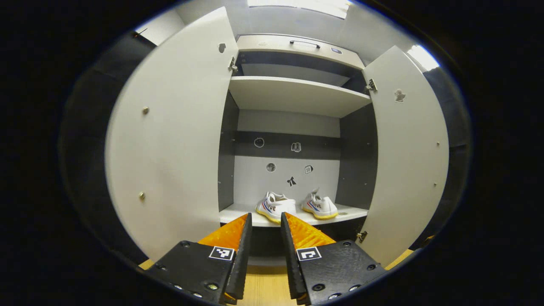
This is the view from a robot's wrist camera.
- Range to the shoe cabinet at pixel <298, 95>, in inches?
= 16.2
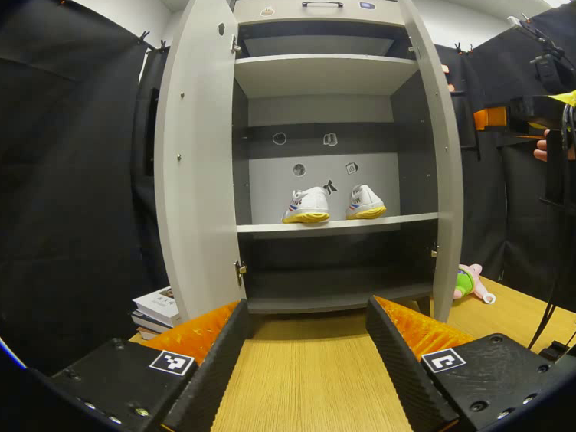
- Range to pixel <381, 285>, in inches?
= 21.4
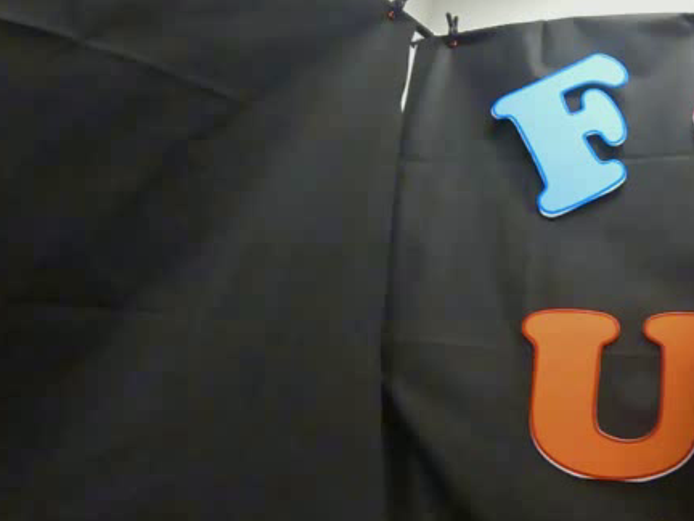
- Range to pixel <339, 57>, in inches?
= 33.8
